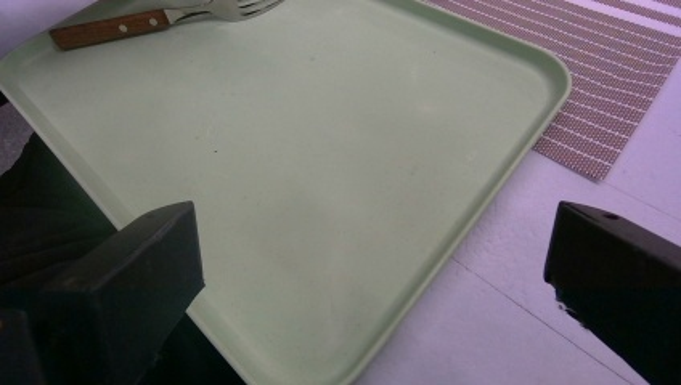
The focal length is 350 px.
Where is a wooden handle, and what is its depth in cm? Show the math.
Position in the image: (74, 36)
Endpoints: (53, 41), (166, 18)
Size in the image = √((166 − 53)² + (41 − 18)²) = 115 px
Real size ≈ 9.7 cm
Depth = focal length × real size ÷ size in the image = 350 × 9.7 ÷ 115 = 29.5 cm
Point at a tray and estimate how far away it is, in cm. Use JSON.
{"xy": [339, 119], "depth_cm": 23.6}
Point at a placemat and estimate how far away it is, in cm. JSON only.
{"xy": [620, 55], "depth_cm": 24.4}
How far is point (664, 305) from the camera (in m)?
0.063
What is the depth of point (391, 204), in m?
0.201
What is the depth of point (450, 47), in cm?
25.9
